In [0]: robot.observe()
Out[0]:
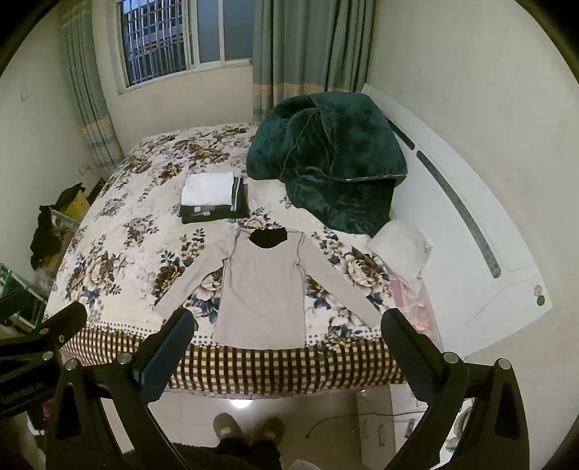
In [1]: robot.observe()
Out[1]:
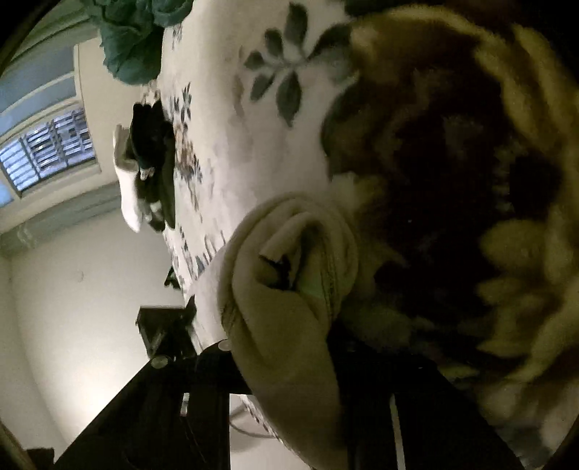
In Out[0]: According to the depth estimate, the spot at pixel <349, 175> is 103.3 cm from the camera.
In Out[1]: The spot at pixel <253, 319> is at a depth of 6.7 cm.
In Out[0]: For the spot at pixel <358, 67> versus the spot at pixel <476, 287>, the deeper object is the spot at pixel <358, 67>.
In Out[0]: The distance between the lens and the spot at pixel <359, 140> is 99.1 cm.
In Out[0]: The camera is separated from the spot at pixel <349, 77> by 133.9 cm.
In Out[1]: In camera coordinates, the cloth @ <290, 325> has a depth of 6.7 cm.
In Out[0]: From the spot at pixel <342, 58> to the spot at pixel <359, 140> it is 94.9 cm.
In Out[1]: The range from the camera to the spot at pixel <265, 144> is 12.0 cm.
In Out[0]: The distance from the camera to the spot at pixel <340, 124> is 98.4 cm.
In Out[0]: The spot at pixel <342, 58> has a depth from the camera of 122.4 cm.
